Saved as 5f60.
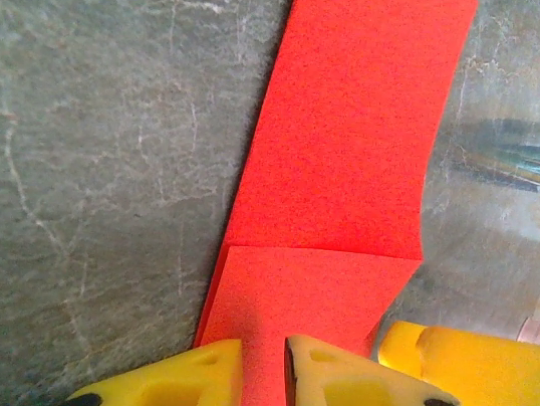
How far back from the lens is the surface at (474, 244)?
23.7 centimeters
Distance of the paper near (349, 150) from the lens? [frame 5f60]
11.1 centimeters
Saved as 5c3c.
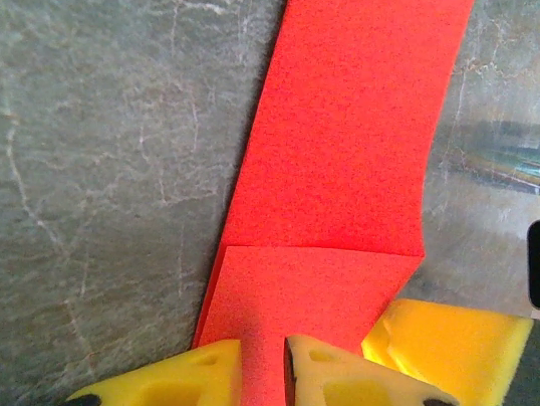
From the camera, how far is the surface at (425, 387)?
6.7 centimeters
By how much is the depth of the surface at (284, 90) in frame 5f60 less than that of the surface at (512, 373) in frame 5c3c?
2.1 centimeters
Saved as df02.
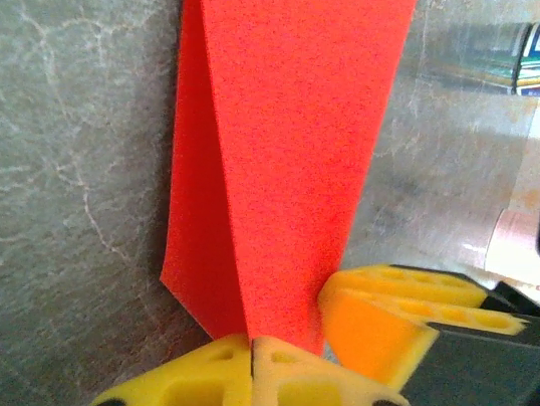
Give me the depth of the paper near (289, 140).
11.2 centimeters
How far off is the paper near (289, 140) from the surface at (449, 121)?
17.3 centimeters
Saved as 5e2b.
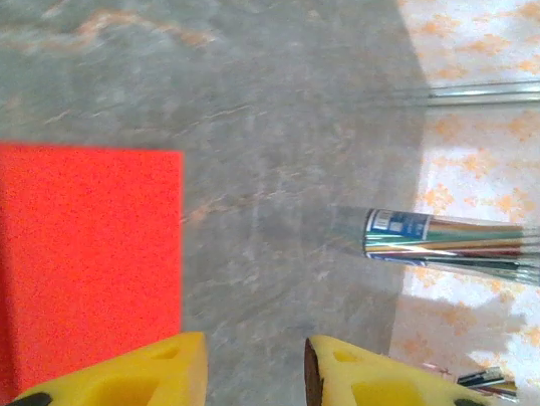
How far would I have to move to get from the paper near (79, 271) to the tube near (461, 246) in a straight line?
41.6 centimeters
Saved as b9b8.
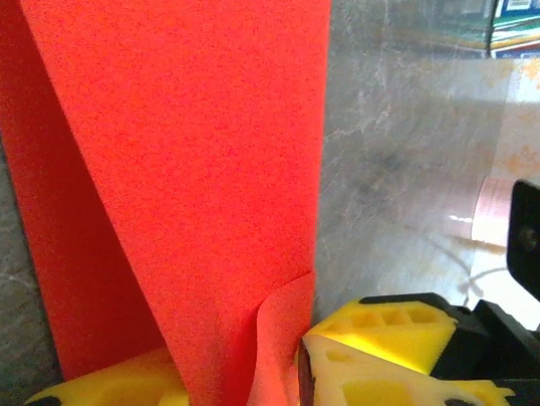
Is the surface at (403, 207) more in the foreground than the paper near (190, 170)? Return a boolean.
false
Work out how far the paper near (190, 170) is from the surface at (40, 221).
3.2 centimeters
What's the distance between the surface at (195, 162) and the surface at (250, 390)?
7.2 centimeters
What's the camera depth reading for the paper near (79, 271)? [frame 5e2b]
16.5 centimeters
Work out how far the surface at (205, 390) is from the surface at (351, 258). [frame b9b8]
12.9 centimeters
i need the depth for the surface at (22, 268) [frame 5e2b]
14.4 centimeters
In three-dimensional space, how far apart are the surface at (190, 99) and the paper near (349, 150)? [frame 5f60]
5.5 centimeters
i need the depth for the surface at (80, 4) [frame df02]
6.4 centimeters
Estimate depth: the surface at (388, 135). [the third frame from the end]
17.7 centimeters
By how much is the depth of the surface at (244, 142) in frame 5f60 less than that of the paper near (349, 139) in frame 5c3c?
2.7 centimeters
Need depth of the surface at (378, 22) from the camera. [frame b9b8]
16.4 centimeters
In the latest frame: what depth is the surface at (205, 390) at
7.3 centimeters
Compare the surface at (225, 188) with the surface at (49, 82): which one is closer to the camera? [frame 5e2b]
the surface at (49, 82)
